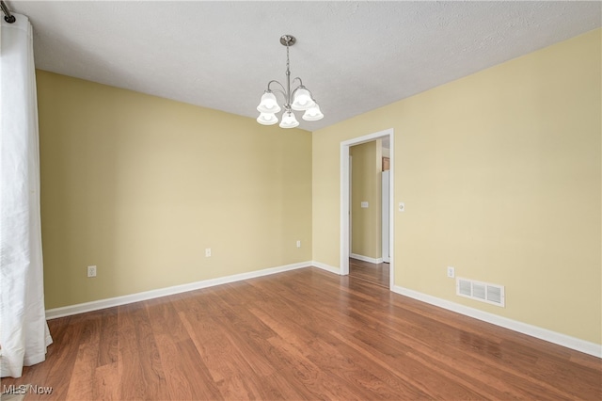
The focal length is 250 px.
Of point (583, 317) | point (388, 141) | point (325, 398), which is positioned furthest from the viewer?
point (388, 141)

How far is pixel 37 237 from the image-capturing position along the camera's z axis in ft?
6.52

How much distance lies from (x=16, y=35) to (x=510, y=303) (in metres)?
4.73

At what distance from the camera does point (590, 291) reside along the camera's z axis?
2045mm

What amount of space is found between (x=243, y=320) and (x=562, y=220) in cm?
309

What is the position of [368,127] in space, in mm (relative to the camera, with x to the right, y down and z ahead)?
(1021, -1107, 3826)

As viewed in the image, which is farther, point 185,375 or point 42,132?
point 42,132

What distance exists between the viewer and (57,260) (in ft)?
8.79

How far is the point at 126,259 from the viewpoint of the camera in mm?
3062

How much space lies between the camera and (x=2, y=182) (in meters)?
1.77

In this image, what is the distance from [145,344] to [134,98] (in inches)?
110

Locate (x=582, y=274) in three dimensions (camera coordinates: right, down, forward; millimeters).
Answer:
(2325, 609, 2080)

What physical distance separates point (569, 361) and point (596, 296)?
0.56m

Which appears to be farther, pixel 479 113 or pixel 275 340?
pixel 479 113

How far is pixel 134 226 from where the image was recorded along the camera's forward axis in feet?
10.2

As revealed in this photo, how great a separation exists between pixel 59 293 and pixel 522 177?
4840 mm

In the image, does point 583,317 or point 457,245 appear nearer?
point 583,317

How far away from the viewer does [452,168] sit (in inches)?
114

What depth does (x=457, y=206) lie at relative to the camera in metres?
2.85

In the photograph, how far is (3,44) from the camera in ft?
5.94

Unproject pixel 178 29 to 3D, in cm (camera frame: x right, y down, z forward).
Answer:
(-98, -136, 201)

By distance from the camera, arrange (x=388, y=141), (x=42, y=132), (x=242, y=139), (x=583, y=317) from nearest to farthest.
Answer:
1. (x=583, y=317)
2. (x=42, y=132)
3. (x=242, y=139)
4. (x=388, y=141)

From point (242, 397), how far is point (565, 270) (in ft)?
9.10
